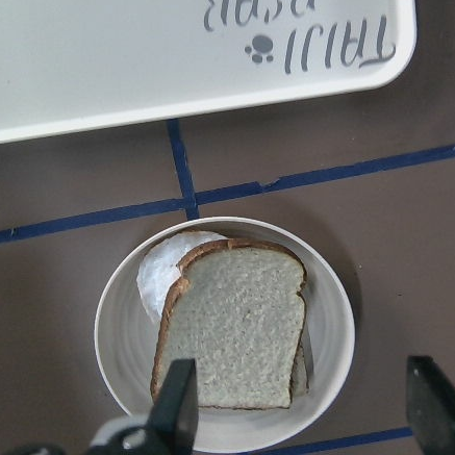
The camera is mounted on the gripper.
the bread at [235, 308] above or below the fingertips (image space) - above
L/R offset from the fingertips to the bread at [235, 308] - left by 0.033 m
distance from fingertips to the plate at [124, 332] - 0.261 m
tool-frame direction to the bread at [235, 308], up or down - down
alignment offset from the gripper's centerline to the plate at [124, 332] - left by 0.125 m, then down by 0.064 m
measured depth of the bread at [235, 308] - 0.347 m
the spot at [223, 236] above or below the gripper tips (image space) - above
